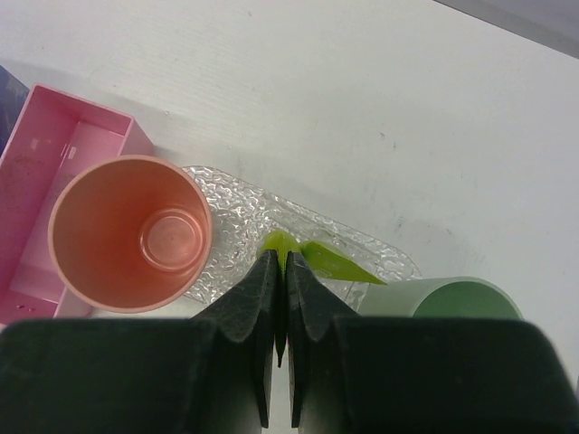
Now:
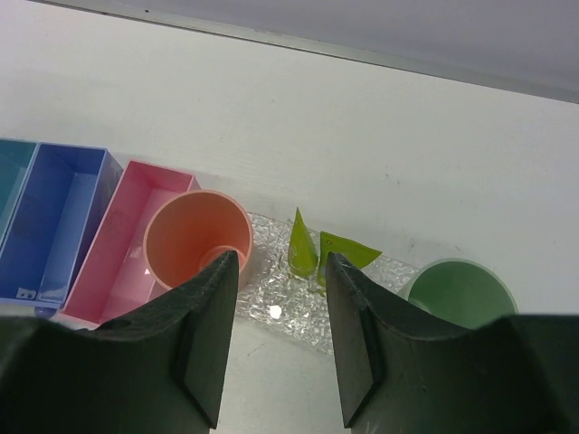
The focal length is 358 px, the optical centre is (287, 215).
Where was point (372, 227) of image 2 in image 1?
[357, 199]
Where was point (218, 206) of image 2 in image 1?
[166, 176]
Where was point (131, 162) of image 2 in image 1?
[38, 88]
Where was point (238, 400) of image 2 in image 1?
hidden
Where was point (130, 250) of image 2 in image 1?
[46, 207]
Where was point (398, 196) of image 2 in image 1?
[392, 163]
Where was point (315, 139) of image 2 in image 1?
[300, 77]
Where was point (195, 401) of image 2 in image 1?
on the gripper
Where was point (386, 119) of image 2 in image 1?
[391, 61]
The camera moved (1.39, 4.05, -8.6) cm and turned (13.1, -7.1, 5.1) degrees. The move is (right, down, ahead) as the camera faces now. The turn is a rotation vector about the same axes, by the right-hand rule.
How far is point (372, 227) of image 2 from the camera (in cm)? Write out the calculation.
Same point in image 1: (357, 199)
Lens distortion: small
With the camera's turn undone = (357, 199) rotated by (-13.1, 7.1, -5.1) degrees = (408, 274)
Shift in y = 274 - 227 = 47 px
Pixels from centre = 274 - 215 = 59 px
Depth = (focal length · move down - pixels from centre · move ahead) / shift = (358 · 4.05 - 59 · (-8.6)) / 47 = (1449.9 - (-507.4)) / 47 = 1957.3 / 47 = 41.6 cm
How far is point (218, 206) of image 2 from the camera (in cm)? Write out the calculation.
Same point in image 1: (166, 176)
Lens distortion: small
With the camera's turn undone = (166, 176) rotated by (-13.1, 7.1, -5.1) degrees = (214, 267)
Shift in y = 267 - 206 = 61 px
Pixels from centre = 267 - 215 = 52 px
Depth = (focal length · move down - pixels from centre · move ahead) / shift = (358 · 4.05 - 52 · (-8.6)) / 61 = (1449.9 - (-447.2)) / 61 = 1897.1 / 61 = 31.1 cm
